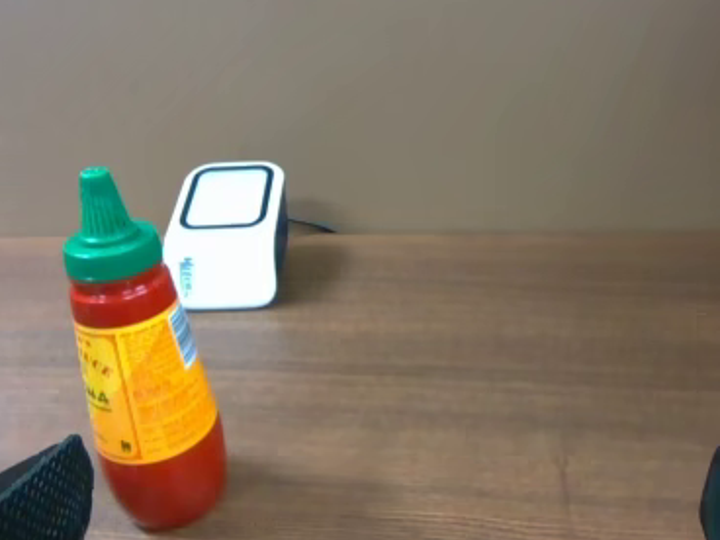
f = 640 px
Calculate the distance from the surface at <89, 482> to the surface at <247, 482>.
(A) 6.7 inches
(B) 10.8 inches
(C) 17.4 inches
B
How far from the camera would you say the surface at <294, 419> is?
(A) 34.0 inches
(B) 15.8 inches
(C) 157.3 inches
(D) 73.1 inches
B
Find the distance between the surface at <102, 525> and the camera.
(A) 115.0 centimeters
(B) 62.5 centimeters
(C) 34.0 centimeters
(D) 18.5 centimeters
C
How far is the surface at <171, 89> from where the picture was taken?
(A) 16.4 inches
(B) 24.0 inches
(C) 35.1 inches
B
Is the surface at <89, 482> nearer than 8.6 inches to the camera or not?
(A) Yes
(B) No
A
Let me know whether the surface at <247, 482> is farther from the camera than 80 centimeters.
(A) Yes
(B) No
B
